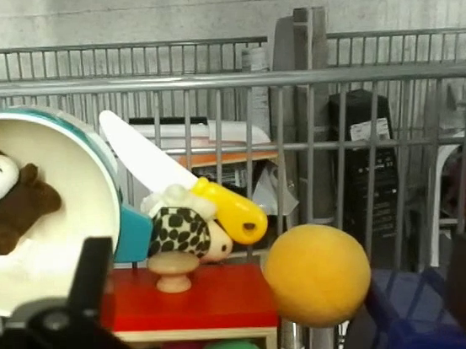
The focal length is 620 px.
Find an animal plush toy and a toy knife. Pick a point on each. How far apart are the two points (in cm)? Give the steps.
Animal plush toy: at (23, 199), depth ≈ 38.7 cm
Toy knife: at (153, 167), depth ≈ 40.8 cm
Offset across the image ≈ 8.4 cm
Depth offset = 40.8 - 38.7 = 2.1 cm
Straight-line distance = √(offset across the image² + depth offset²) = √(8.4² + 2.1²) = 8.7 cm
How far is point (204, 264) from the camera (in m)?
0.424
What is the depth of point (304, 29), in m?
0.914
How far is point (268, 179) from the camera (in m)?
0.788
